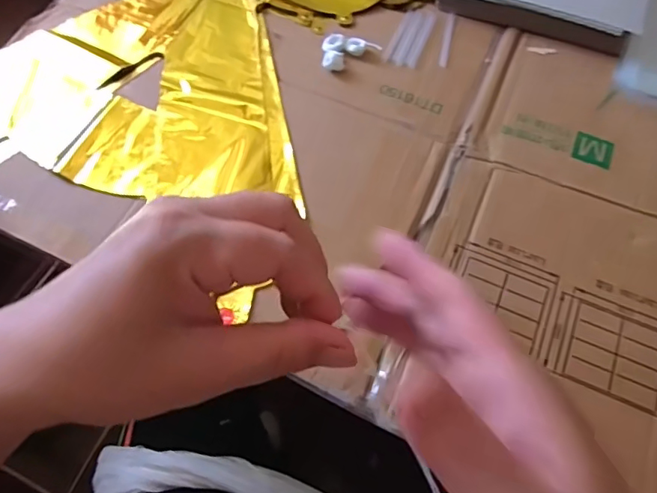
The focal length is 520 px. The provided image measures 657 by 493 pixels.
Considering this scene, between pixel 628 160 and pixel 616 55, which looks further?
pixel 616 55

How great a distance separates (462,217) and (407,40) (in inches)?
8.53

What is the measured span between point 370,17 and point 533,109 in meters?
0.200

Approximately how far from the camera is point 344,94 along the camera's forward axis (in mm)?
507

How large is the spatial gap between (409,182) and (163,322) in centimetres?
33.1

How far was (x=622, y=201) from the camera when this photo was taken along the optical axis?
17.79 inches

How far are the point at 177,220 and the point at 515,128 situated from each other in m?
0.404

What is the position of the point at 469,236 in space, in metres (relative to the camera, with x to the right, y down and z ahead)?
(0.118, -0.010, 0.437)

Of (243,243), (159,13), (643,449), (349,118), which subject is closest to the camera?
(243,243)

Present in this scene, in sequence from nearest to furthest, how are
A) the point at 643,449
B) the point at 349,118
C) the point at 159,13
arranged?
the point at 643,449, the point at 349,118, the point at 159,13

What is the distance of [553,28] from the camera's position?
1.768 feet

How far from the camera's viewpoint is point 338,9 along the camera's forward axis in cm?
55.8

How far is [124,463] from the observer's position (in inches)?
20.81

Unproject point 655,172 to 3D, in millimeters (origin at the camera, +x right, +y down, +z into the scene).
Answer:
(290, -67, 464)

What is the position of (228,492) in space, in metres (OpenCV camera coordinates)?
(-0.095, 0.229, 0.501)

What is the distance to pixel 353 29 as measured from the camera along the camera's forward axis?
54.4cm

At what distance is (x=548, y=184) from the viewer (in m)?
0.459

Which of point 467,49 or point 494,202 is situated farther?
point 467,49

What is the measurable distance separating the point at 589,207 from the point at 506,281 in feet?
0.354

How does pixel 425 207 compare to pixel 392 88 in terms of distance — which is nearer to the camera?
pixel 425 207

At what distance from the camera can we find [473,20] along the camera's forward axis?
552mm

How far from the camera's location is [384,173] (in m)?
0.466

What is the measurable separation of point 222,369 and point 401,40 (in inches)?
17.95
